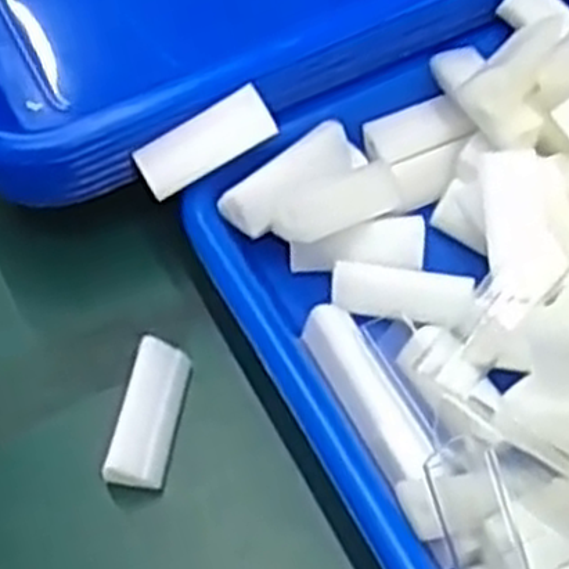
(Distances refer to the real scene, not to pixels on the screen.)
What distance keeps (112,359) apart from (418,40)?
6.05 inches

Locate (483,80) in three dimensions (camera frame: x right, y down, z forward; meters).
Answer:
(0.063, -0.064, 0.320)

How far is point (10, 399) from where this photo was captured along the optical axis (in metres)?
0.332

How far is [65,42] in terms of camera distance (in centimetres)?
37.5

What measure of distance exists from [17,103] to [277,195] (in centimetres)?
10.3

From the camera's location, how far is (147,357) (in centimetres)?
32.0

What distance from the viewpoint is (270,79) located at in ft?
1.110

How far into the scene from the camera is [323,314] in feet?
1.054

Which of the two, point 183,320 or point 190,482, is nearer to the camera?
point 190,482

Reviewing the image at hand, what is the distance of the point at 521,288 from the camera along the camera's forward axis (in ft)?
0.996

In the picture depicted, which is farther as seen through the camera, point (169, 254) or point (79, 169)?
point (169, 254)

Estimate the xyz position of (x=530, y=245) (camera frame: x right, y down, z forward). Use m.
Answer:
(0.076, -0.012, 0.307)

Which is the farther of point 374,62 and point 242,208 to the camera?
point 374,62

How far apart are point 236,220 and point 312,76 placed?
60 millimetres

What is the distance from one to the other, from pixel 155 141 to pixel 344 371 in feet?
0.316

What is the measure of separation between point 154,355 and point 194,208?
0.050m

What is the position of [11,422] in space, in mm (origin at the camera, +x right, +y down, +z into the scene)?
(-88, 45, 326)

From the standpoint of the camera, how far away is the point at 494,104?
32.2 cm

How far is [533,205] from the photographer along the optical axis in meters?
0.309

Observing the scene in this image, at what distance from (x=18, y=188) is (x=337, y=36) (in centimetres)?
11.6

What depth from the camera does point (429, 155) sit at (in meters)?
0.355
